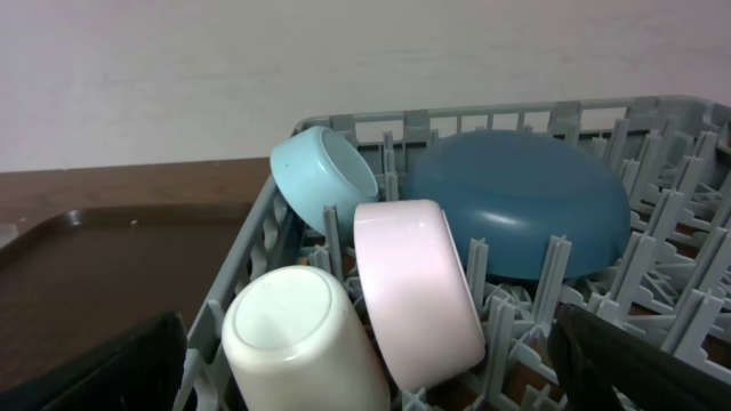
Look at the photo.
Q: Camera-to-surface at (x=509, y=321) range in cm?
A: About 20.6 centimetres.
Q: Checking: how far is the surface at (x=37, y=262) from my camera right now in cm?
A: About 41.6 centimetres.
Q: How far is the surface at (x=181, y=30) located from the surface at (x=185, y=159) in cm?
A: About 20.8 centimetres.
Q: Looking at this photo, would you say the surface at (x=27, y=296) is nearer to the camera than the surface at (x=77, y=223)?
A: Yep.
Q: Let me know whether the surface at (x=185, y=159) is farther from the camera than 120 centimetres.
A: Nope.
